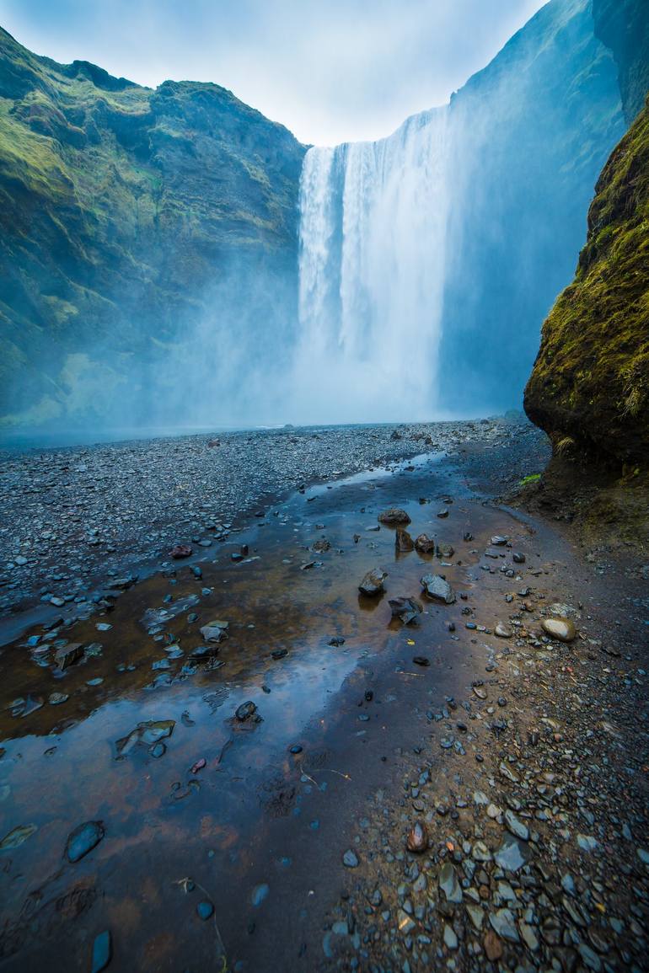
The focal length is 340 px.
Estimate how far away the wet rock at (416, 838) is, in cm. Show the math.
Opposite edges: (417, 821), (417, 854)
Physical size ~ 24.7 cm
Apparent size = 854 - 821 = 33 px
Depth = focal length * physical size / apparent size = 340 * 24.7 / 33 = 254.5 cm
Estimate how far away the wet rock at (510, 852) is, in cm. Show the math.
Opposite edges: (519, 841), (501, 869)
Physical size ~ 23.5 cm
Apparent size = sqrt((519 - 501)**2 + (869 - 841)**2) = 33 px
Depth = focal length * physical size / apparent size = 340 * 23.5 / 33 = 242.1 cm
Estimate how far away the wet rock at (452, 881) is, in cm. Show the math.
Opposite edges: (443, 863), (455, 904)
Physical size ~ 28.6 cm
Apparent size = sqrt((455 - 443)**2 + (904 - 863)**2) = 43 px
Depth = focal length * physical size / apparent size = 340 * 28.6 / 43 = 226.1 cm
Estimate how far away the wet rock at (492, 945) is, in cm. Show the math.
Opposite edges: (487, 930), (497, 961)
Physical size ~ 19.0 cm
Apparent size = sqrt((497 - 487)**2 + (961 - 930)**2) = 33 px
Depth = focal length * physical size / apparent size = 340 * 19.0 / 33 = 195.8 cm
